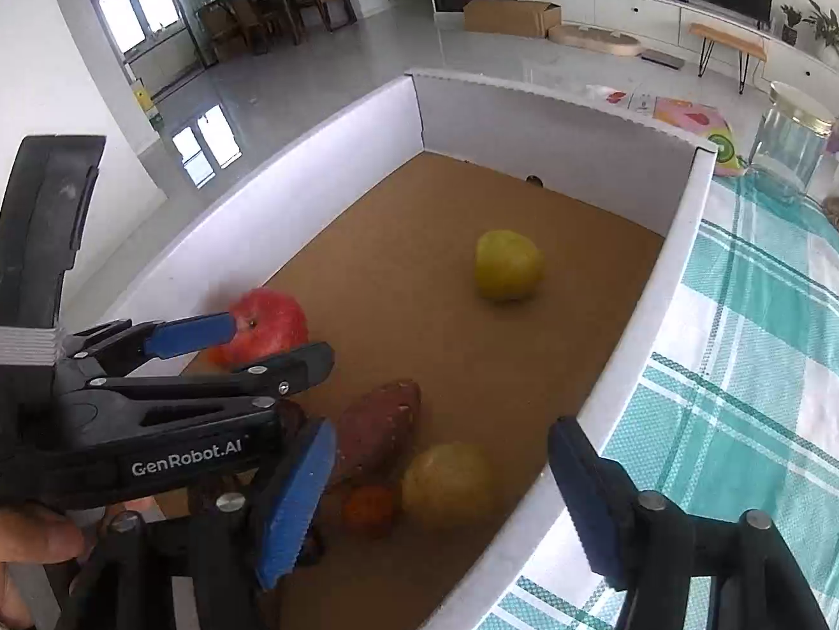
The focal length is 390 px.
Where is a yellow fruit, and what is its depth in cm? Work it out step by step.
Location: (509, 260)
Edges: (509, 230), (509, 299)
Span in pixels = 299 − 230 = 69 px
Real span ≈ 4.8 cm
Distance = focal length × real span / span in pixels = 390 × 4.8 / 69 = 27.1 cm
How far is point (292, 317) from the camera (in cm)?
25.3
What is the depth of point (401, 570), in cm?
19.5
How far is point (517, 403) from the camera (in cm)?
24.5
